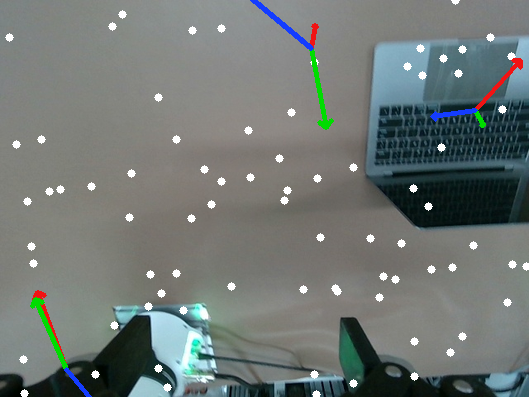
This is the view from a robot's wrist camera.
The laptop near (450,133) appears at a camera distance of 539 mm.
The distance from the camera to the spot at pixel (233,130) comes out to 528 mm.
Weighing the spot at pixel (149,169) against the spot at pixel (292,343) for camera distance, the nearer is the spot at pixel (149,169).
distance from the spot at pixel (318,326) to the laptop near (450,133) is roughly 469 mm
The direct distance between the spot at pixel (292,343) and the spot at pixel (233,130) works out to 495 mm.
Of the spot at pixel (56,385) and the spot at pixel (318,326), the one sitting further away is the spot at pixel (318,326).
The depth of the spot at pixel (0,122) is 508 mm.
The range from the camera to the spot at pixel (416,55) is 486 mm.
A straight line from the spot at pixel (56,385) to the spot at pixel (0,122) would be 577 mm long.
